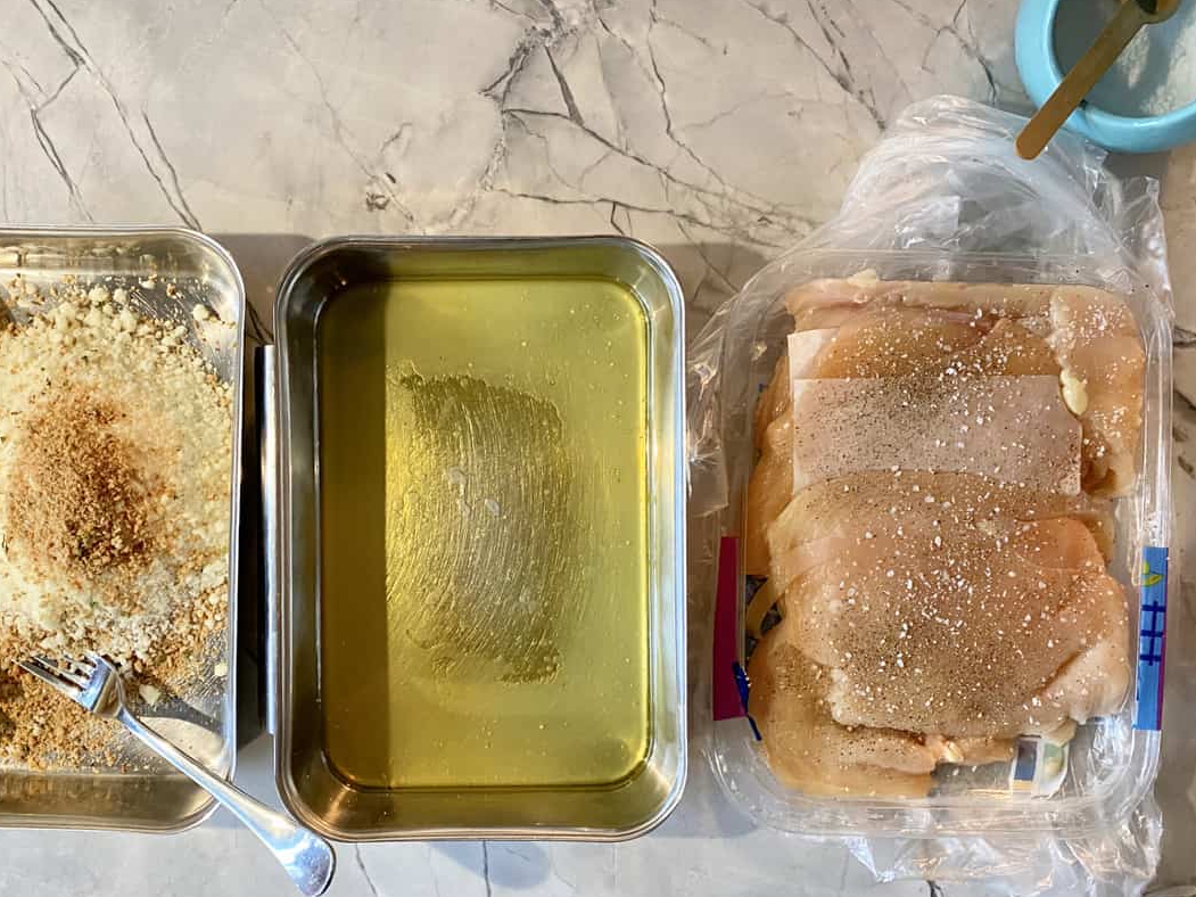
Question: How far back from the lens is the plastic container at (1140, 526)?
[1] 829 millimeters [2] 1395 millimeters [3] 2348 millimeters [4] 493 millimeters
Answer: 4

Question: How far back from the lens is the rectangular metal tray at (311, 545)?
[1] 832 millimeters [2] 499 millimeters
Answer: 2

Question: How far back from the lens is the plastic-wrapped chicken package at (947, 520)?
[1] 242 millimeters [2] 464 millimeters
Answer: 2

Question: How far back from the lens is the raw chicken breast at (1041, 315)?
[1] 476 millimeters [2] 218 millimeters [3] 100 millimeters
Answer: 1

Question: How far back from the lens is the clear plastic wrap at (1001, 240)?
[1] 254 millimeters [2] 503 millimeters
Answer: 2

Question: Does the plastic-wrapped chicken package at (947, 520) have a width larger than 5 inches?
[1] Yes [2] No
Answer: 1

